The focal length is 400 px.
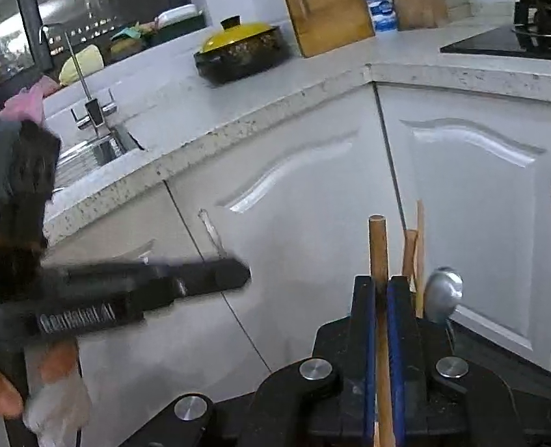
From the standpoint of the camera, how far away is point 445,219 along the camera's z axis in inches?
31.79

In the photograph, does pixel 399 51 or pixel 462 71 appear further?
pixel 399 51

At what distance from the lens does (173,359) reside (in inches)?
29.95

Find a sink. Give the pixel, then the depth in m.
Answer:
(94, 141), 0.939 m

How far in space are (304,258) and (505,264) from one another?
418mm

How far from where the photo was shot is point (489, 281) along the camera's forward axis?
0.785 m

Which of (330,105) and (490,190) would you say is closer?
(490,190)

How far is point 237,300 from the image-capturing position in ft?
2.605

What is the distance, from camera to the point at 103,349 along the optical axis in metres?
0.677

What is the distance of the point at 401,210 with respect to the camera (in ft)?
3.081

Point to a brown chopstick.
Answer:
[381,381]

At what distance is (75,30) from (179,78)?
0.391m

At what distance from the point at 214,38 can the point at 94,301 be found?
37.72 inches

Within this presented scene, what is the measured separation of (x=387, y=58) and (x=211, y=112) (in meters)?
0.357

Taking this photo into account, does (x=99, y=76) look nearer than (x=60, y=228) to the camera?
No

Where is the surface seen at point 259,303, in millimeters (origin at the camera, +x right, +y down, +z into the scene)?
(-37, 164, 821)

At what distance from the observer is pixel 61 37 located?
1.004 meters

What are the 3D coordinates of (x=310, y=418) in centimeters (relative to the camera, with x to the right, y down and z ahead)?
(0.5, 3.9, 7.4)

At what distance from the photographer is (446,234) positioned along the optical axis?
2.738 feet
